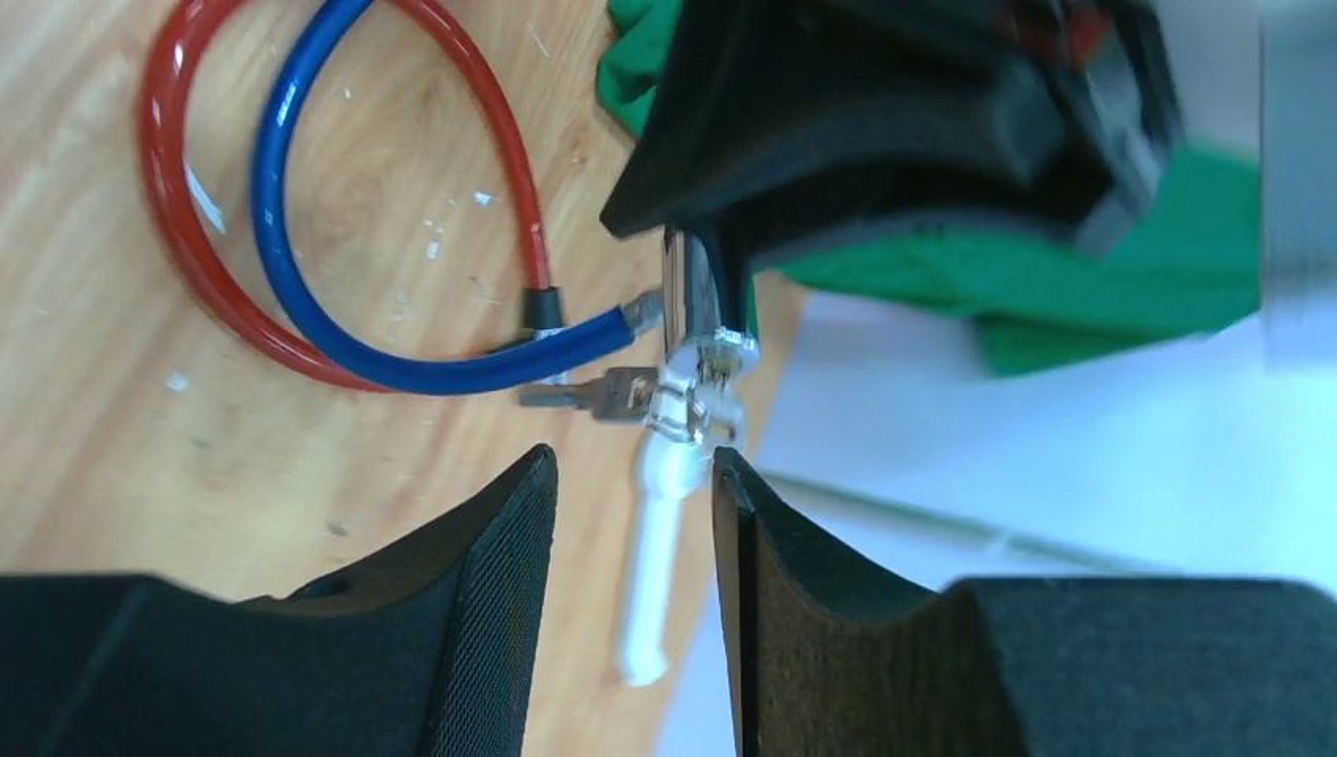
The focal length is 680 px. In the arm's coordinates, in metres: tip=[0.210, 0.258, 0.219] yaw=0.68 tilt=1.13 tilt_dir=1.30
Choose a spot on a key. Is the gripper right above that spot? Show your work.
Key: pixel (615, 395)
Going straight down, the gripper lands at: (173, 341)
Error right in the picture ≈ 0.025 m
Error up in the picture ≈ 0.004 m
Picture right, in the arm's axes = (cos(yaw), sin(yaw)) = (cos(0.68), sin(0.68)) = (0.778, 0.629)
Picture up, in the arm's axes = (-sin(yaw), cos(yaw)) = (-0.629, 0.778)
Move = error right × picture right + error up × picture up = 0.025 × (0.778, 0.629) + 0.004 × (-0.629, 0.778) = (0.017, 0.019) m
New position = tip + move = (0.210, 0.258) + (0.017, 0.019) = (0.227, 0.277) m
Length of the move = √(0.017² + 0.019²) = 0.025 m
Lined up (within 0.02 m)? 0.025 ≥ 0.02, so no
